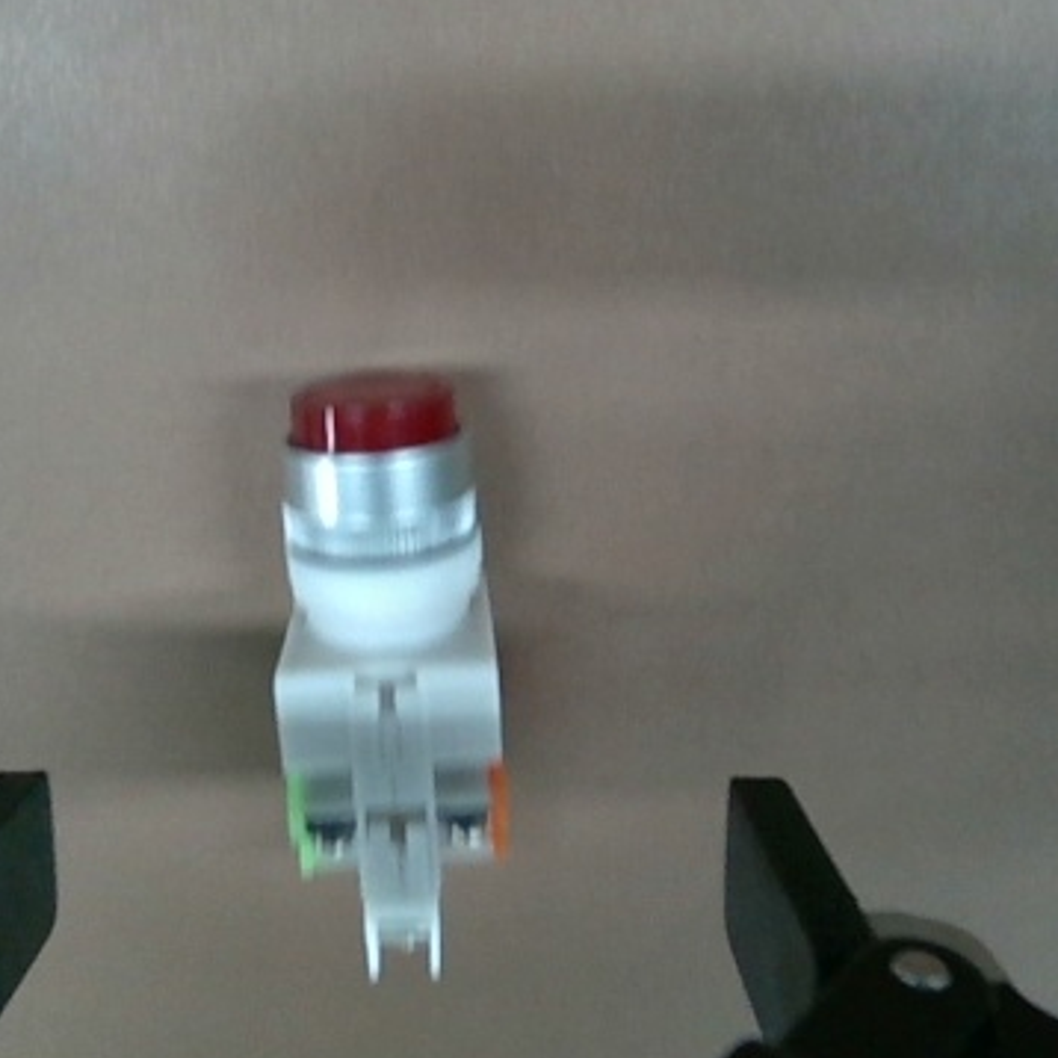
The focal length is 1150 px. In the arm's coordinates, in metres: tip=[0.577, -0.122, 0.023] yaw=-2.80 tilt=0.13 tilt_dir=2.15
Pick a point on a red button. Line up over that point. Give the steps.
Red button: pixel (382, 660)
Where the gripper would land: (389, 841)
Offset right in the picture ≈ 0.000 m
Offset up in the picture ≈ 0.029 m
Picture right, in the arm's axes = (cos(yaw), sin(yaw)) = (cos(-2.80), sin(-2.80)) = (-0.942, -0.335)
Picture up, in the arm's axes = (-sin(yaw), cos(yaw)) = (0.335, -0.942)
Move = offset right × picture right + offset up × picture up = 0.000 × (-0.942, -0.335) + 0.029 × (0.335, -0.942) = (0.010, -0.027) m
Target = tip + move = (0.577, -0.122) + (0.010, -0.027) = (0.587, -0.149) m
Distance to move = √(0.010² + (-0.027)²) = 0.029 m
Already lined up (within 0.02 m)? 0.029 ≥ 0.02, so no
